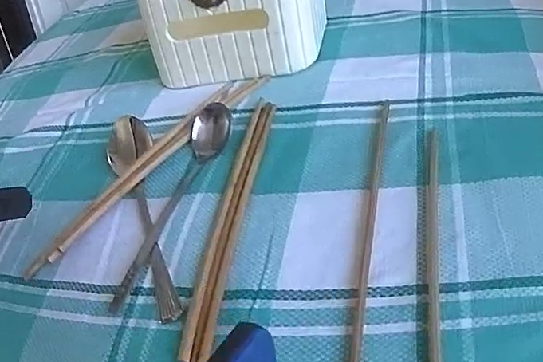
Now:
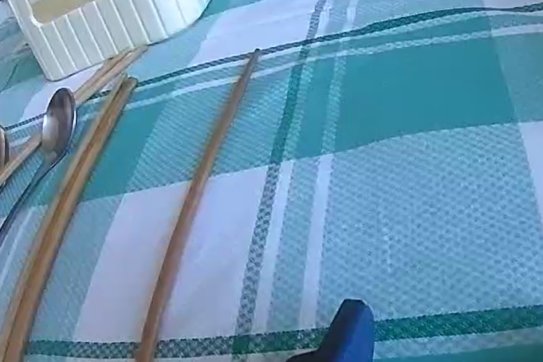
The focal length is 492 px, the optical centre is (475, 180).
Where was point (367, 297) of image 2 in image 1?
[498, 266]
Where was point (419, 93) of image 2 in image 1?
[510, 151]
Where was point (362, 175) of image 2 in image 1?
[482, 198]
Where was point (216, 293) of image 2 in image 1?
[398, 261]
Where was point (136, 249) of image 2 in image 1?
[323, 231]
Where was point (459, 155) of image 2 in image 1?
[540, 192]
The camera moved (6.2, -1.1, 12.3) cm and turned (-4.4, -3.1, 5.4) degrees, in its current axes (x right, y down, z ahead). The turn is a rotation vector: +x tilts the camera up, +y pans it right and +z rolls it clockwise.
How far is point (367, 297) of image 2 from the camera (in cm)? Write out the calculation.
Match in image 1: (498, 266)
Lens distortion: small
Without the rotation = (498, 266) rotated by (4.4, 3.1, -5.4) degrees = (531, 224)
Parallax in x = 531 - 367 = 164 px
Pixels from centre = 531 - 475 = 56 px
Depth = (focal length * move right - pixels from centre * move ahead) / parallax = (492 * 6.2 - 56 * 12.3) / 164 = (3050.4 - 688.8) / 164 = 2361.6 / 164 = 14.4 cm
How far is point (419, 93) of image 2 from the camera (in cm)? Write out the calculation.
Match in image 1: (510, 151)
Lens distortion: small
Without the rotation = (510, 151) rotated by (4.4, 3.1, -5.4) degrees = (533, 108)
Parallax in x = 533 - 419 = 114 px
Pixels from centre = 533 - 475 = 58 px
Depth = (focal length * move right - pixels from centre * move ahead) / parallax = (492 * 6.2 - 58 * 12.3) / 114 = (3050.4 - 713.4) / 114 = 2337 / 114 = 20.5 cm
